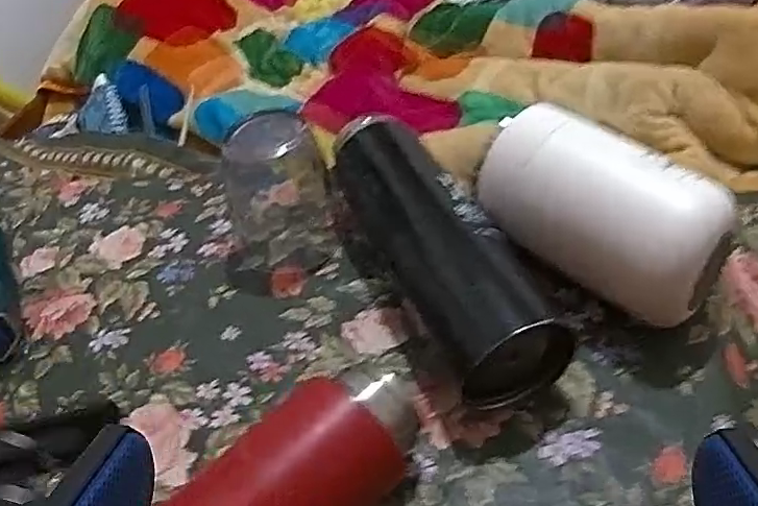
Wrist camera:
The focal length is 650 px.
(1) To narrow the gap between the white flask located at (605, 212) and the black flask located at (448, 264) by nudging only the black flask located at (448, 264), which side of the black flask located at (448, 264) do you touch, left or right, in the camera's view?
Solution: Left
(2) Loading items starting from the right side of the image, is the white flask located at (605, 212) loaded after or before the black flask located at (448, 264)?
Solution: Before
